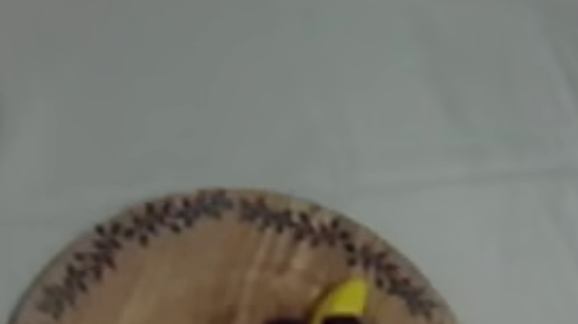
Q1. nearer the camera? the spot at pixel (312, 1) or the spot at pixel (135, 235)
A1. spot at pixel (135, 235)

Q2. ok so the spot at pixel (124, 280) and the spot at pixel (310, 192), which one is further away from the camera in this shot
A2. spot at pixel (310, 192)

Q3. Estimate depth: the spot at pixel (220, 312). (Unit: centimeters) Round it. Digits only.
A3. 55

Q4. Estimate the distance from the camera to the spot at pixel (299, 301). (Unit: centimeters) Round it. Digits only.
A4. 57

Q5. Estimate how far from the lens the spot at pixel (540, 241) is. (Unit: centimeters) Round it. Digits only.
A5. 64

